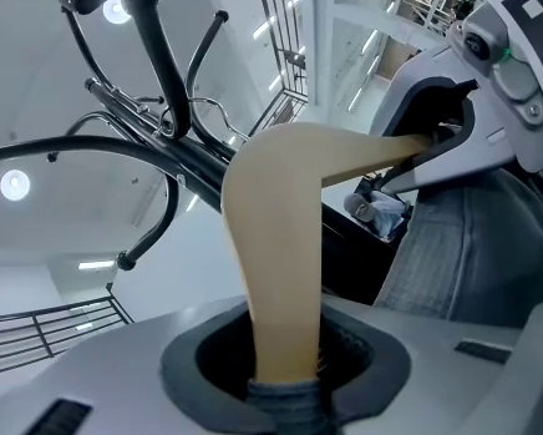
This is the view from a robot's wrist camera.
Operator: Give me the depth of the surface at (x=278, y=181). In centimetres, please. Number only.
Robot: 9.5
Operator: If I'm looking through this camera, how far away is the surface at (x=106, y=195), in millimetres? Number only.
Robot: 3803
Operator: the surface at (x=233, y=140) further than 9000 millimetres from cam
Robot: no
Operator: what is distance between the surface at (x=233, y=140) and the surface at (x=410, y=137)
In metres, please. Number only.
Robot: 7.222
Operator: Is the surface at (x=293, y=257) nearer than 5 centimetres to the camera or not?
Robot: no
